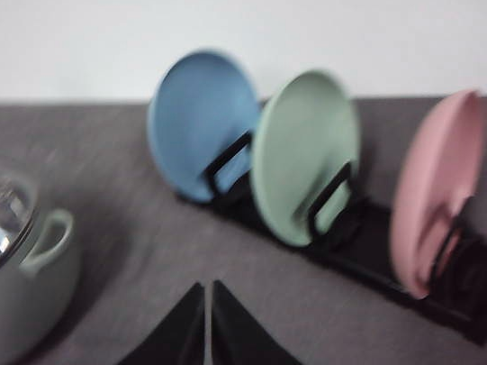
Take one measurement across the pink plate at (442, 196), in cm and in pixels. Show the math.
Actual span ≈ 17.4 cm
Edge pixels: (401, 282), (470, 90)
Span in the image = √((470 - 401)² + (282 - 90)²) = 204 px
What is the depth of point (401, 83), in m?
0.695
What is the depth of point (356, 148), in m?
0.518
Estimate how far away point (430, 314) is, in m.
0.411
